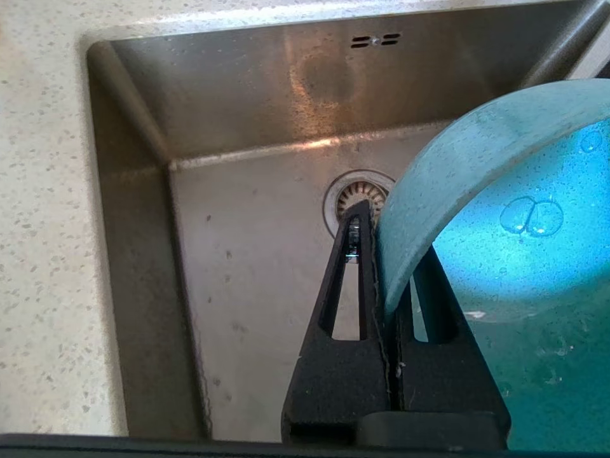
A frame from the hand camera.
- Now find how far the spot at (151, 261) is from the bowl seen at (562, 255).
A. 223mm
B. 340mm
- B. 340mm
- How far from the camera would you say the bowl seen at (562, 255) is?
A. 73mm
B. 152mm
- B. 152mm
- When you look at this photo, can you tell me which of the two, the spot at (532, 360) or the spot at (99, 313), is positioned farther away from the camera that took it?
A. the spot at (532, 360)
B. the spot at (99, 313)
- B. the spot at (99, 313)
- Which one is more in the foreground, the spot at (487, 82) or the spot at (167, 320)?
A. the spot at (487, 82)
B. the spot at (167, 320)
- B. the spot at (167, 320)
